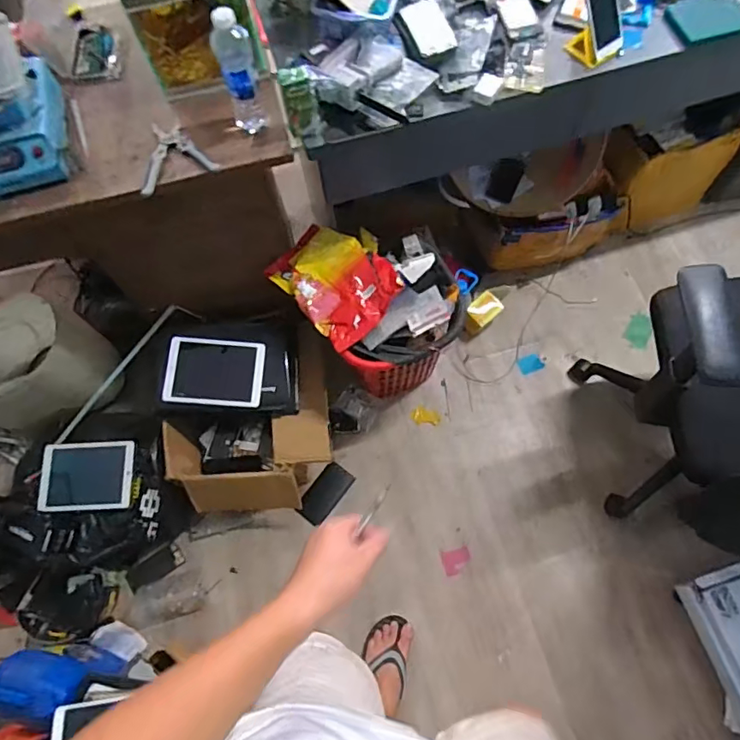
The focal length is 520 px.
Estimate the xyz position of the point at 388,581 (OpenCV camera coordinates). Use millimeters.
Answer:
(48, 549, 1354)

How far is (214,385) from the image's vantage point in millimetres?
1320

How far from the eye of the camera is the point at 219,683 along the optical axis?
1.334 feet

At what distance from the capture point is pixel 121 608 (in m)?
1.372

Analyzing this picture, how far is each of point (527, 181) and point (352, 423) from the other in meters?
0.837

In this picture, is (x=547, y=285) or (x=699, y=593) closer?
(x=699, y=593)

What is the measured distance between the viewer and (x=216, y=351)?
1.327m

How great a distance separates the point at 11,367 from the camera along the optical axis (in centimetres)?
140.9

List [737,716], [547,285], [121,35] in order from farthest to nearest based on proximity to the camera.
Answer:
[547,285], [737,716], [121,35]

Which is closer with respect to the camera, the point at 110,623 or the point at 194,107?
the point at 194,107

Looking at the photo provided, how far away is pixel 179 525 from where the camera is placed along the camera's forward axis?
4.505 feet

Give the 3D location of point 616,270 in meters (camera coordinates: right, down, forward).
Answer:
(0.789, -0.320, 1.664)

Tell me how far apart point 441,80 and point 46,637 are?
1.618 m

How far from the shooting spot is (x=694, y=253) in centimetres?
170.8

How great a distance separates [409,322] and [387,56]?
0.542 meters

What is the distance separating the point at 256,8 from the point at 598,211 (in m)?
1.011

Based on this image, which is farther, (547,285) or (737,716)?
(547,285)

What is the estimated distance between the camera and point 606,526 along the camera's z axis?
138.5cm

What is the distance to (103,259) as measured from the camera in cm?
117.9

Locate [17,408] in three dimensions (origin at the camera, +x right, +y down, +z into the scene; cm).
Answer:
(-98.7, 10.7, 146.2)

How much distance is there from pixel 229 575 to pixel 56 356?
2.350 ft

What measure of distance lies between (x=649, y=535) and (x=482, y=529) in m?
0.434

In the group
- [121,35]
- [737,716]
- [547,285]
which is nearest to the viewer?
[121,35]
